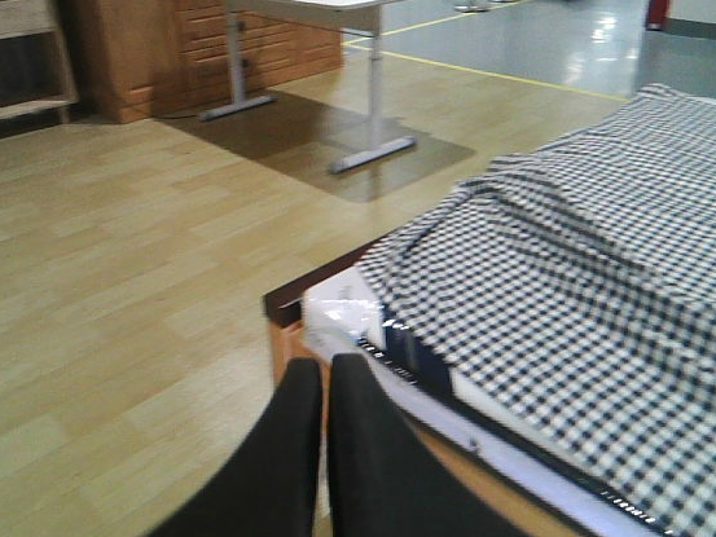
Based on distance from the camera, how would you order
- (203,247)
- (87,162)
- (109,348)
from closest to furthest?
(109,348)
(203,247)
(87,162)

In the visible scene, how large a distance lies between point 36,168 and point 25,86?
87.0cm

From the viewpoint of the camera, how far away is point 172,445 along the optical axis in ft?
4.499

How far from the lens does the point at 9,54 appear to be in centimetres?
317.3

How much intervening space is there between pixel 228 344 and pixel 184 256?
505mm

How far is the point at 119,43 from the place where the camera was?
3.000 meters

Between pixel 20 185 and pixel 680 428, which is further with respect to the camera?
pixel 20 185

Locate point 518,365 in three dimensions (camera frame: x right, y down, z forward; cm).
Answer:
(19.9, 12.1, 81.5)

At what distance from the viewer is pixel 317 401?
0.320 ft

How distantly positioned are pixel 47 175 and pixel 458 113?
199.7 centimetres

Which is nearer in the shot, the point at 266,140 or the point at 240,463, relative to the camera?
the point at 240,463

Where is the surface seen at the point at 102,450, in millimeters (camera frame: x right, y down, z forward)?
(-542, 388, 1360)

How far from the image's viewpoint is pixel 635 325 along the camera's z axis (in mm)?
847

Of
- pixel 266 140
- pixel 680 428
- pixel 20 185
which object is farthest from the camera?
pixel 266 140

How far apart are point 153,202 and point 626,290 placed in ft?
6.243

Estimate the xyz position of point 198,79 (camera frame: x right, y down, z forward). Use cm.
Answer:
(-85.4, -101.6, 336.6)

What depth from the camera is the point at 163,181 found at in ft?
8.446

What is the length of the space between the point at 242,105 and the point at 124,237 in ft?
4.687

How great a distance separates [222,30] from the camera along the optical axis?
3.333m

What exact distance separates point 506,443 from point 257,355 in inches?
38.03

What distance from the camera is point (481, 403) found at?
788mm

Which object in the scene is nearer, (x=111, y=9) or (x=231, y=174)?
(x=231, y=174)

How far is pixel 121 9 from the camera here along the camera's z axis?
293.2 cm
